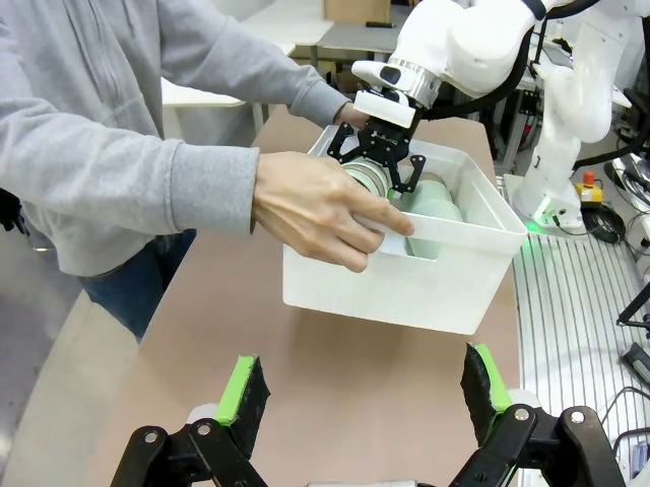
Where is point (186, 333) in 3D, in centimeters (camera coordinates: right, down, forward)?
(-22.3, 13.3, 55.2)

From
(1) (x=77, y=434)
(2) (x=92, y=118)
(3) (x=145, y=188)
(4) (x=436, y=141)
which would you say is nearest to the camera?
(3) (x=145, y=188)

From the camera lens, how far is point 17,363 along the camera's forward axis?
4.461 ft

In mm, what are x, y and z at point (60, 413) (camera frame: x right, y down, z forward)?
(-1179, 726, 1221)

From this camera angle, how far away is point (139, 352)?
52.4 cm

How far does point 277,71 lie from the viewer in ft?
1.74

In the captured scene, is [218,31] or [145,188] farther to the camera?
[218,31]

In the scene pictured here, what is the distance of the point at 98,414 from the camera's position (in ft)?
4.07

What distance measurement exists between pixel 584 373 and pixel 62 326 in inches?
83.25

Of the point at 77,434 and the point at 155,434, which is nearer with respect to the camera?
the point at 155,434

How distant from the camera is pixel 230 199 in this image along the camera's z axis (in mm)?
296

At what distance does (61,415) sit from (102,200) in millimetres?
1544

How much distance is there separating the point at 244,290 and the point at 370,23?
6.621ft

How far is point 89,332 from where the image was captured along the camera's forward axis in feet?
4.97

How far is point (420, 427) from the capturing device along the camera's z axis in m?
0.45

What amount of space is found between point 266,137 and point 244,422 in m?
0.89

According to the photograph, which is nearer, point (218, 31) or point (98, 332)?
point (218, 31)

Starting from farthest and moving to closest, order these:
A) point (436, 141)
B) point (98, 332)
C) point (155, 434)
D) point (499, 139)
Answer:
point (499, 139) > point (98, 332) > point (436, 141) > point (155, 434)

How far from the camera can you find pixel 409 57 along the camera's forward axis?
1.476 feet

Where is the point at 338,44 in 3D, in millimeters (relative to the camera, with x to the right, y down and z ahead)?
(66, -1054, 1686)

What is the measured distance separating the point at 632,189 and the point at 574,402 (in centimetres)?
72.2

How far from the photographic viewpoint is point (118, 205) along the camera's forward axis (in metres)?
0.30

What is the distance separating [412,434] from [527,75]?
2.01m
